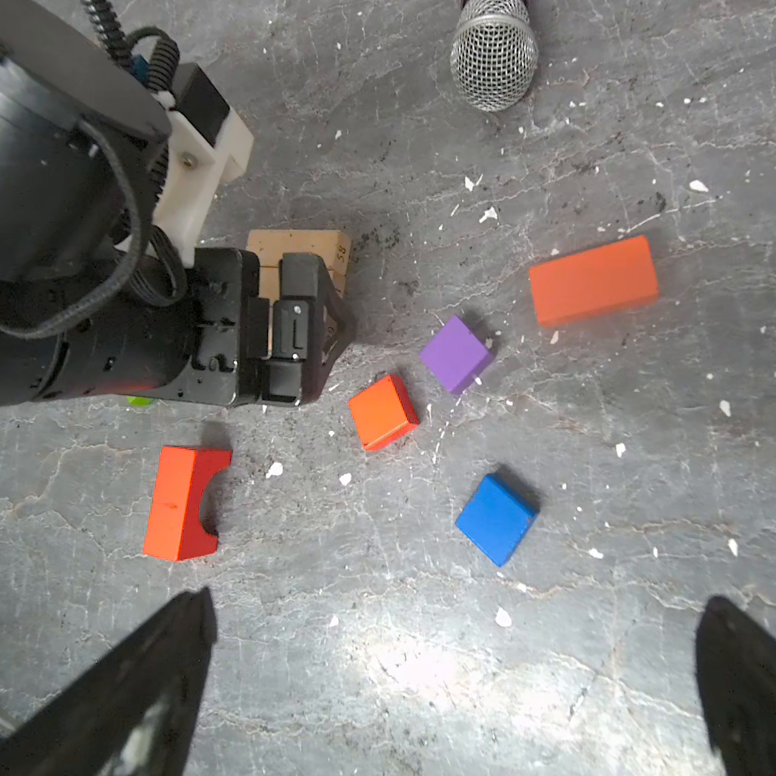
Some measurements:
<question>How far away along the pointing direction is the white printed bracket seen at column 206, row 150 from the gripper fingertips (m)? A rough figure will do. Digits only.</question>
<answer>0.19</answer>
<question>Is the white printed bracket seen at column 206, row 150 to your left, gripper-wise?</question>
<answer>yep</answer>
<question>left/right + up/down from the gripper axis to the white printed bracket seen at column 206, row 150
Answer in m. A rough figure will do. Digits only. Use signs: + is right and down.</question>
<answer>-0.11, -0.05</answer>
